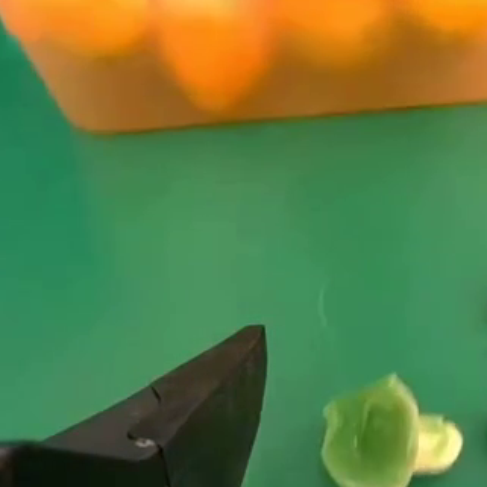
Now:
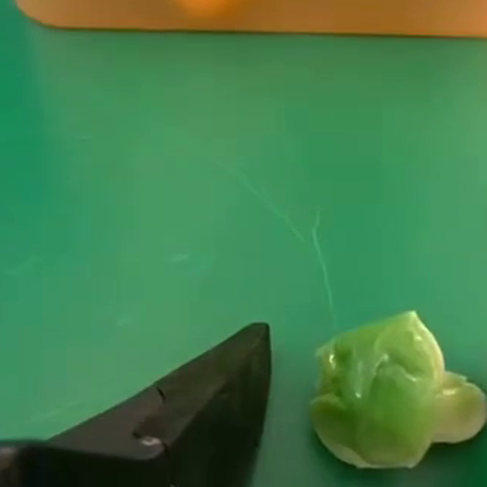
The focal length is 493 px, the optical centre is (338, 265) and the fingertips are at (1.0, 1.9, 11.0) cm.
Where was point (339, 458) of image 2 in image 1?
out of view
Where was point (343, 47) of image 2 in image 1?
[341, 125]
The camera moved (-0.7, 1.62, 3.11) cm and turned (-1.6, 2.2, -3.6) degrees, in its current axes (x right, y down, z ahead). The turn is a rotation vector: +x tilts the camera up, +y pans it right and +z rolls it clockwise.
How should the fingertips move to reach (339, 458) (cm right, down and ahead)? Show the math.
In image 1: out of view, so can't triangulate
Estimated depth ≈ 10.0 cm
Right of the camera = (x - centre x) · depth / focal length = (339 - 338) · 10.0 / 493 = 0.0 cm
Down from the camera = (y - centre y) · depth / focal length = (458 - 265) · 10.0 / 493 = 3.9 cm
From the fingertips = (right, down, depth) - fingertips = (0.0, 3.9, 10.0) - (1.0, 1.9, 11.0) = (-1.0, 2.0, -1.0) cm
Would the fingertips close on that exact spot? maybe
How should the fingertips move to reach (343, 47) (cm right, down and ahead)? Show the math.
In image 1: (341, 125)
Lens distortion: small
With the camera's turn undone = (341, 125) rotated by (1.6, -2.2, 3.6) degrees = (331, 110)
Parallax in y = 110 - 47 = 63 px
Pixels from centre = 110 - 265 = -155 px
Depth = (focal length · move down - pixels from centre · move ahead) / parallax = (493 · 1.62 - (-155) · 3.11) / 63 = (798.66 - (-482.05)) / 63 = 1280.71 / 63 = 20.3 cm
Right of the camera = (x - centre x) · depth / focal length = (343 - 338) · 20.3 / 493 = 0.2 cm
Down from the camera = (y - centre y) · depth / focal length = (47 - 265) · 20.3 / 493 = -9.0 cm
From the fingertips = (right, down, depth) - fingertips = (0.2, -9.0, 20.3) - (1.0, 1.9, 11.0) = (-0.8, -10.9, 9.3) cm
Would the fingertips close on that exact spot? no
